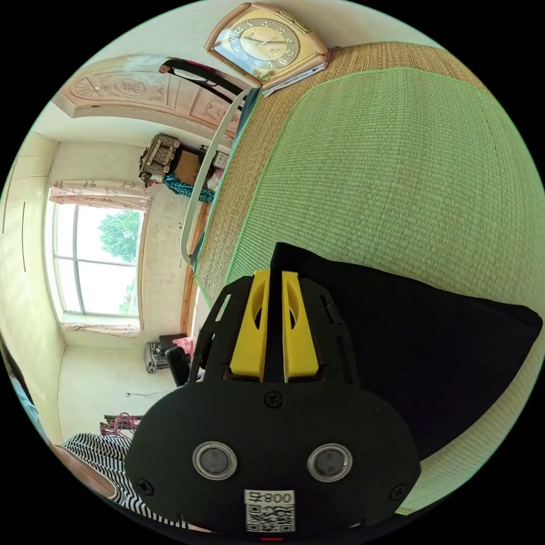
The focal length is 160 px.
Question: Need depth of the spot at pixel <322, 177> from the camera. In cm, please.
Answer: 20.7 cm

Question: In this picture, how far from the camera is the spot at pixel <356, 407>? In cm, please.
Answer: 4.0 cm

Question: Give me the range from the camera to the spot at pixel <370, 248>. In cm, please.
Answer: 15.7 cm

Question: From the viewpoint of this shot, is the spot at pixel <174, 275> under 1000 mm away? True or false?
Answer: false

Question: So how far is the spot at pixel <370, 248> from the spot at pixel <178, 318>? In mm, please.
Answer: 3315 mm

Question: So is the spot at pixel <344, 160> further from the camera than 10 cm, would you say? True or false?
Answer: true

